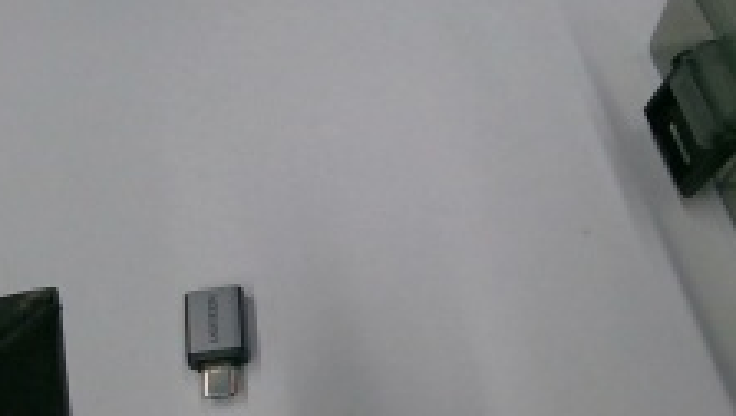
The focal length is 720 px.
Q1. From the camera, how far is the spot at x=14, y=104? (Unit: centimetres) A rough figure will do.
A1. Approx. 21 cm.

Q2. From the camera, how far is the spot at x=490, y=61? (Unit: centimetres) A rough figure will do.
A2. Approx. 21 cm.

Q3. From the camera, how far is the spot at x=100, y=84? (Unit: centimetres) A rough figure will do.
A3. Approx. 22 cm.

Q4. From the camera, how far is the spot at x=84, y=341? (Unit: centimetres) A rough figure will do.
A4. Approx. 18 cm.

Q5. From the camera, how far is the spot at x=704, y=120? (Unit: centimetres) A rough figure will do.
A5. Approx. 17 cm.

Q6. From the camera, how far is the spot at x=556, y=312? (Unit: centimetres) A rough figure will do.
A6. Approx. 18 cm.

